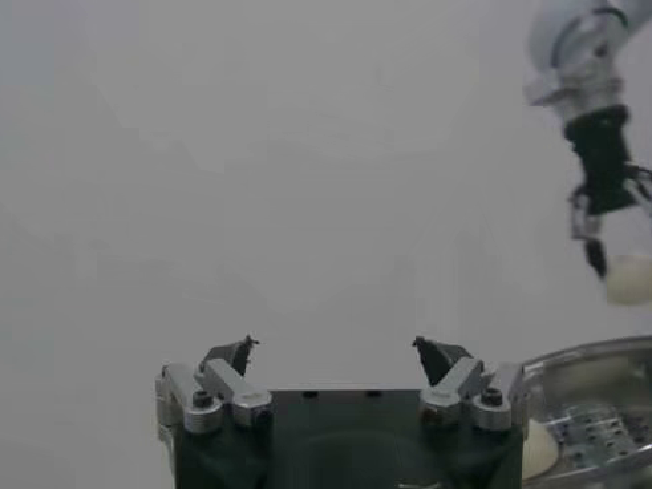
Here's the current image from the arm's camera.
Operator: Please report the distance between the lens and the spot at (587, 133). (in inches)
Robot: ~18.9 inches.
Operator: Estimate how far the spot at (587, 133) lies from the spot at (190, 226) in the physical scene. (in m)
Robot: ~0.554 metres.
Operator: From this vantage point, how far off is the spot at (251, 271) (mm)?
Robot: ~705 millimetres.
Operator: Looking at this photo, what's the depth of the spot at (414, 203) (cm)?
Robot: ~78.4 centimetres.
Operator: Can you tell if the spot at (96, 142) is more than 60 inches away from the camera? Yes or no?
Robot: No.
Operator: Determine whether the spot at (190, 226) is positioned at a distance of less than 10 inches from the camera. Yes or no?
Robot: No.
